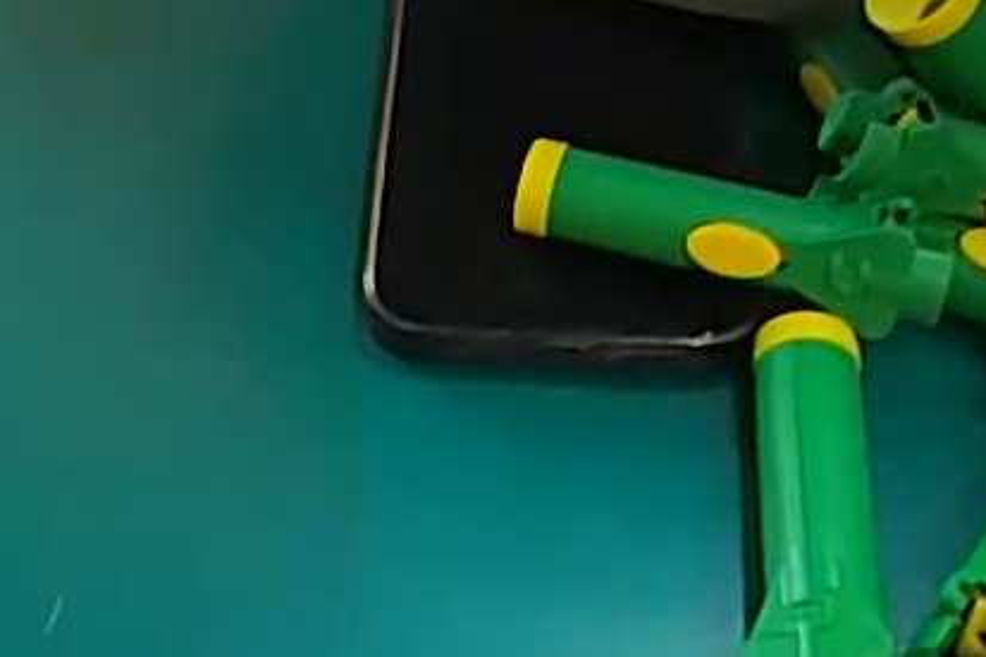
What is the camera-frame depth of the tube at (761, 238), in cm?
29.7
